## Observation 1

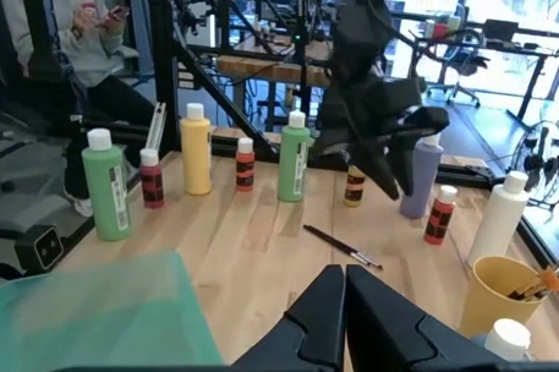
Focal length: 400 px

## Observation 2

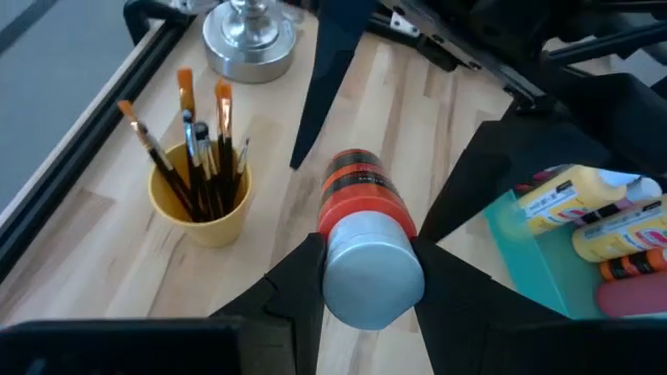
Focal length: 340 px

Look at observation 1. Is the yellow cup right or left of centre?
right
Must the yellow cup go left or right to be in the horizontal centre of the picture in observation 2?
right
